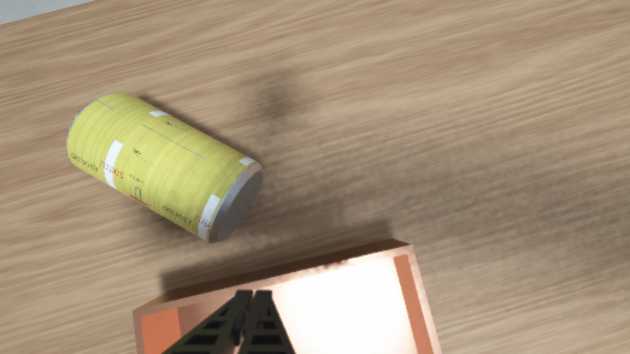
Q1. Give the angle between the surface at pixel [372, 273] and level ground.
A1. 0°

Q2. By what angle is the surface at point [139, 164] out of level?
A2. 10°

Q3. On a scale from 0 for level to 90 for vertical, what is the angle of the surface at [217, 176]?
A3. 20°

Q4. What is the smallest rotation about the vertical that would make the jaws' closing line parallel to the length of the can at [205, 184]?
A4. 28°

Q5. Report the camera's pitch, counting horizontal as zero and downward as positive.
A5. 83°

